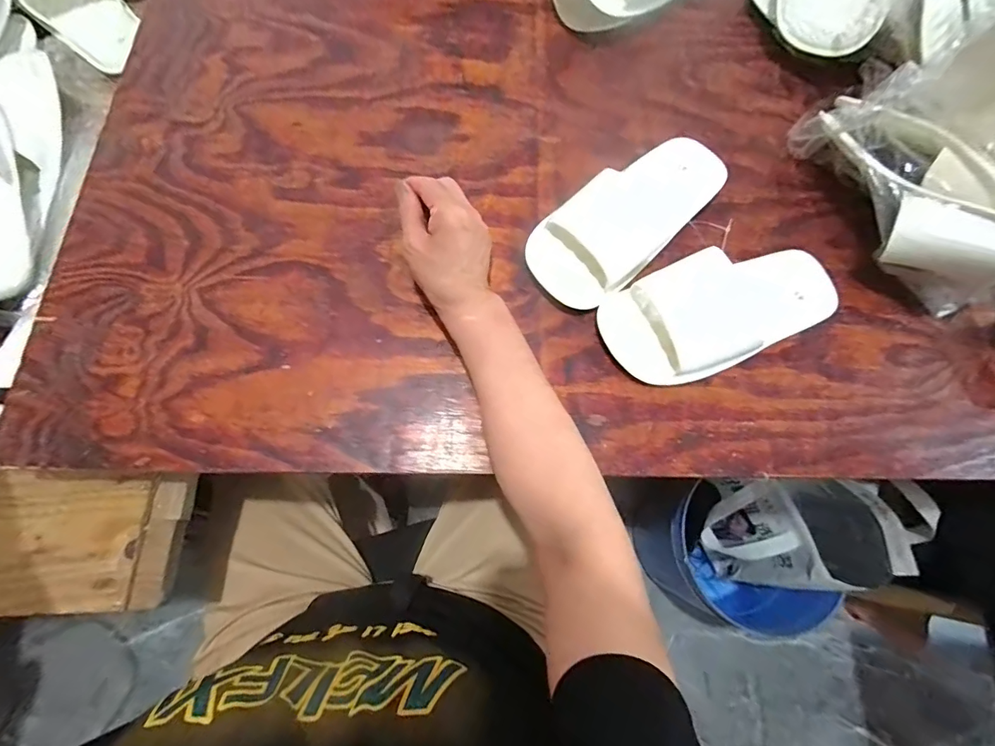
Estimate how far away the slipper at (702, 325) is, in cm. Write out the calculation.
Opposite edges: (614, 358), (815, 258)
True size across the line of sight: about 20.4 cm
Size in pixels = sqrt((815 - 614)^2 + (358 - 258)^2) = 225 px
Focal length: about 450 px
Depth = focal length * true size / size in pixels = 450 * 20.4 / 225 = 40.8 cm
